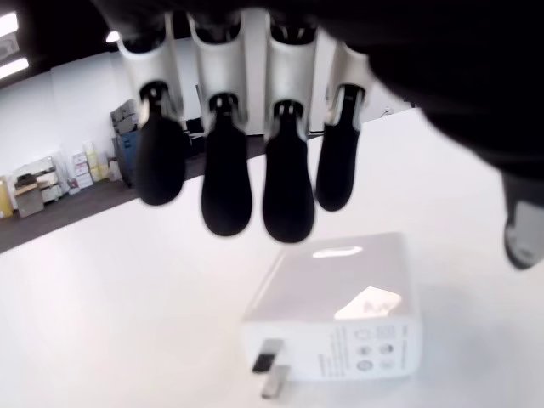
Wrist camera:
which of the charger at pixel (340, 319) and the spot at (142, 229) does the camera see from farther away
The spot at (142, 229).
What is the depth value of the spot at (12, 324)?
Maybe 178 mm.
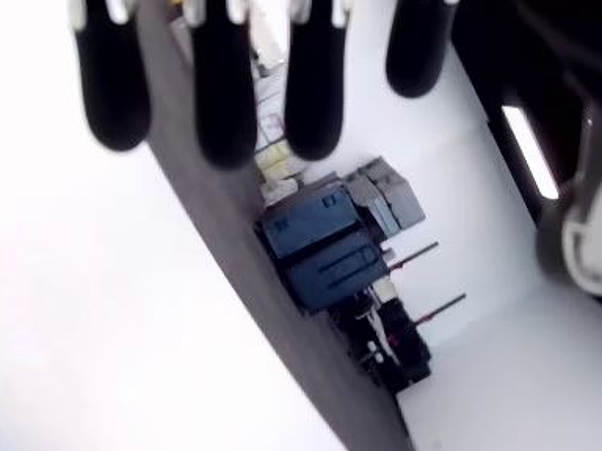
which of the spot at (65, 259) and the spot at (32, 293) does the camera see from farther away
The spot at (65, 259).
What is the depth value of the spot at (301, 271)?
Maybe 4964 mm.
